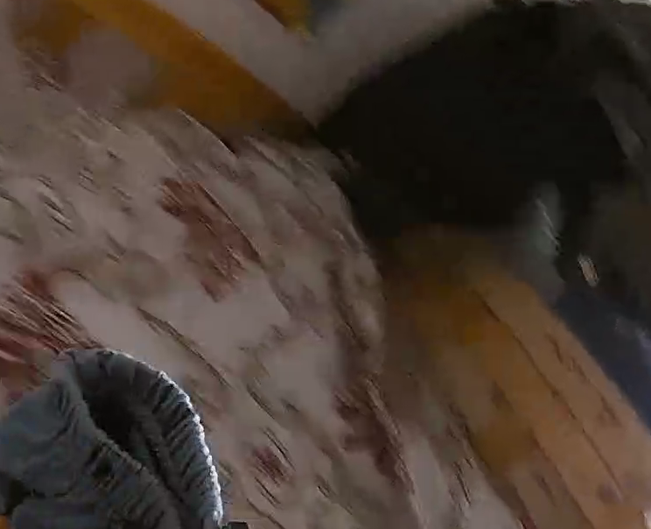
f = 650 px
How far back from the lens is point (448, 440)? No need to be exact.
68 cm.

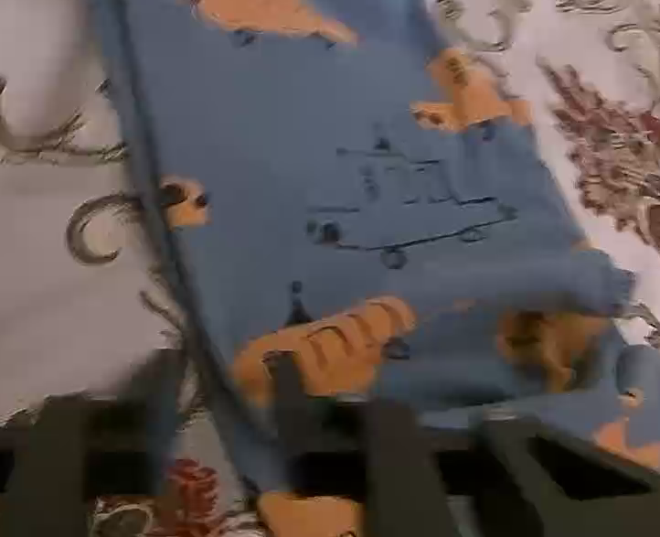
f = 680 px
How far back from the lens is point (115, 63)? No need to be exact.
21 cm.

